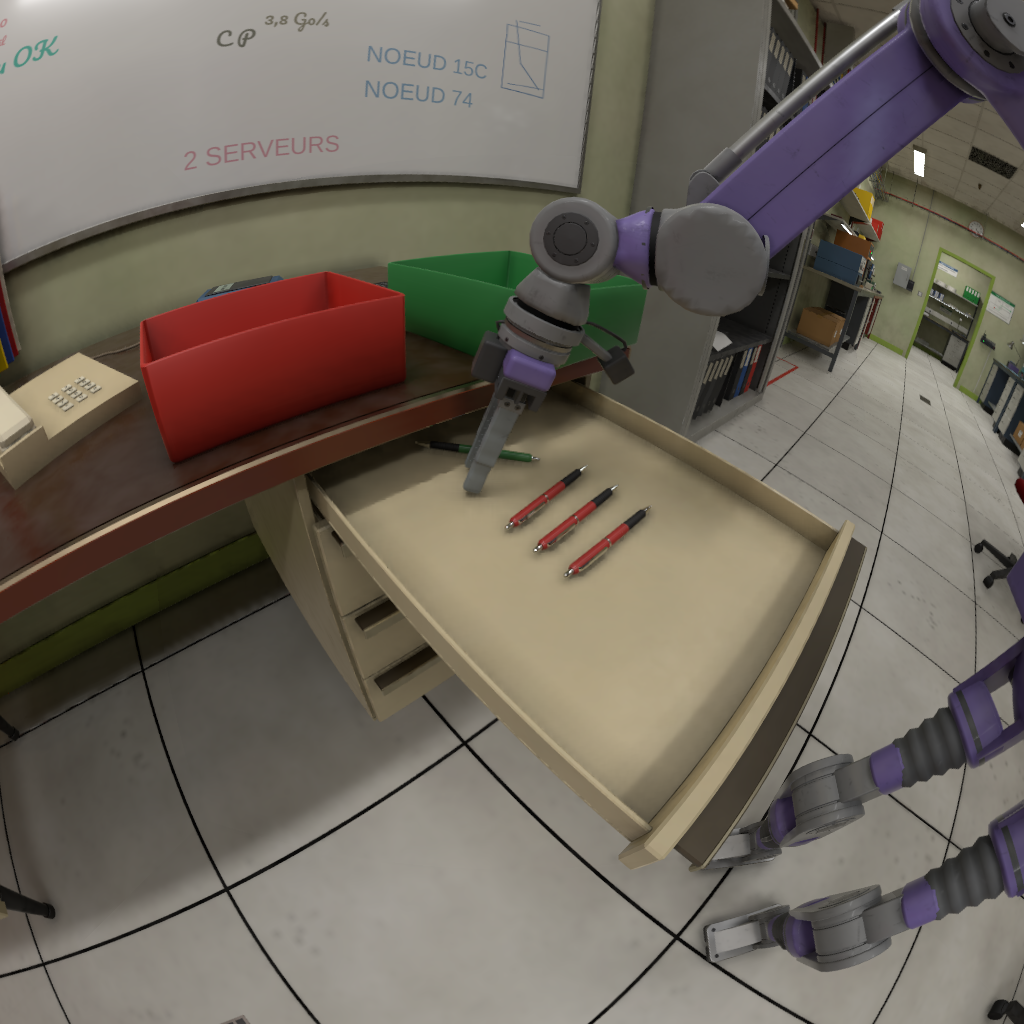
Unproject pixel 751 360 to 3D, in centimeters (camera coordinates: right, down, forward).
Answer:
(131.1, -82.9, 216.1)

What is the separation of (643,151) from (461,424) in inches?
59.72

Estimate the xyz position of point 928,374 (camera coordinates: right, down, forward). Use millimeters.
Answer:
(6815, -2250, 4986)

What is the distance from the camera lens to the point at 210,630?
978mm

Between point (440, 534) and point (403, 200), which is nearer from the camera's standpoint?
point (440, 534)

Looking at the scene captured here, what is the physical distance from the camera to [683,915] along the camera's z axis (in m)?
0.57

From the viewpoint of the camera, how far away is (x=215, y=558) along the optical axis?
1.06 m

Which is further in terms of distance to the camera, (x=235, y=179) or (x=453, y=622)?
(x=235, y=179)

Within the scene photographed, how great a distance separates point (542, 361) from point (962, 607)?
2.11 m

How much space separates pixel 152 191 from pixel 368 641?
3.011 feet

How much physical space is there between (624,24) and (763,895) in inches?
96.42

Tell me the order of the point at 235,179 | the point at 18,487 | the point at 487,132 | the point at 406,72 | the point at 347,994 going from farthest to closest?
the point at 487,132 > the point at 406,72 > the point at 235,179 > the point at 347,994 > the point at 18,487

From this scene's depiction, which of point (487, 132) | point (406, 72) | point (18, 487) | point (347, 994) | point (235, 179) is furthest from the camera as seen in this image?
point (487, 132)

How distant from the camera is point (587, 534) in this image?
0.42 meters

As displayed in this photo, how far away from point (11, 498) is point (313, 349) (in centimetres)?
35.3

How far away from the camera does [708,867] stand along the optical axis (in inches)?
24.93

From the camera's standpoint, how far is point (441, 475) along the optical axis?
18.42 inches

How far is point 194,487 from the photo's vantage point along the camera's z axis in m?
0.29

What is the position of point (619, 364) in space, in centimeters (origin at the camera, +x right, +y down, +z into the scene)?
(9.5, -13.0, 37.9)

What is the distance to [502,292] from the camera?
421 mm

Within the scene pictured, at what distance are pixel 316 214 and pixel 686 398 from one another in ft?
4.62

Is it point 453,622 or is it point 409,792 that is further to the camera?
point 409,792

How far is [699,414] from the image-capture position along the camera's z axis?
1.98 metres
